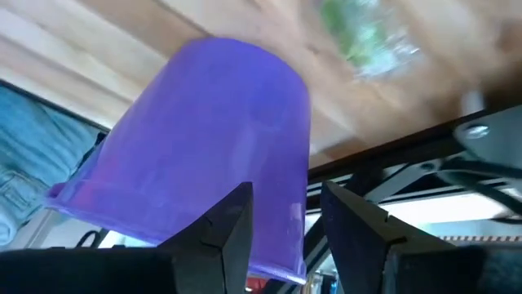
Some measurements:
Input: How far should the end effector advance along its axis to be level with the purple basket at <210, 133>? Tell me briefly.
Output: Roughly 34 mm.
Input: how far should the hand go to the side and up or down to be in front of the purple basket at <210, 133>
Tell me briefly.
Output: Shift it 38 mm to the left and 15 mm up.
